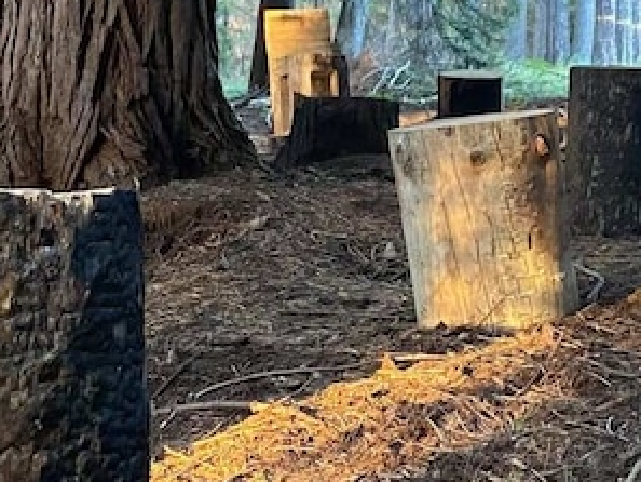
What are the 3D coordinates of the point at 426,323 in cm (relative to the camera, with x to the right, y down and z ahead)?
(37, 29, 513)

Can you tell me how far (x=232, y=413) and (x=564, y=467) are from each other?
45.8 inches

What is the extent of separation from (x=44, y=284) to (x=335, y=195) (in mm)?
4784

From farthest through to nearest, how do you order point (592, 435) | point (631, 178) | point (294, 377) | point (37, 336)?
point (631, 178) > point (294, 377) > point (592, 435) > point (37, 336)

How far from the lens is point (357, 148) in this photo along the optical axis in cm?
798

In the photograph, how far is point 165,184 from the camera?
6589mm

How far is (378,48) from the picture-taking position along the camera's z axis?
24.5 meters

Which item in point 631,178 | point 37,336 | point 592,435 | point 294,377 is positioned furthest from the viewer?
point 631,178

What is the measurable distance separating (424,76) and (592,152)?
12.3 m

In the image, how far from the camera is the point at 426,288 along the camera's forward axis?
16.7ft

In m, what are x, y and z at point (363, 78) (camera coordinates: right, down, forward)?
(0.55, -2.03, 18.63)

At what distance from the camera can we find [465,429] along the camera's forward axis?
415 cm

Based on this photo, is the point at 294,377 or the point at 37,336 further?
the point at 294,377

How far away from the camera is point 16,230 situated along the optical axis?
2252 mm

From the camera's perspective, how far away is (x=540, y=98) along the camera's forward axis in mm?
15688

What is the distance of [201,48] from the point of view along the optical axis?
6796mm

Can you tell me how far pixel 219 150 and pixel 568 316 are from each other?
2.36 meters

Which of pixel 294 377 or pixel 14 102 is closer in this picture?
pixel 294 377

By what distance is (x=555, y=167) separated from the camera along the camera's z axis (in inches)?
198

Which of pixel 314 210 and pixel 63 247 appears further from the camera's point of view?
pixel 314 210

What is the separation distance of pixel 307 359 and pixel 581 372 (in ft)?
3.24

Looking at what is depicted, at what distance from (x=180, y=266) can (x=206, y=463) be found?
1961 millimetres

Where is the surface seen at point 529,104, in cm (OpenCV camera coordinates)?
(187, -121, 1306)
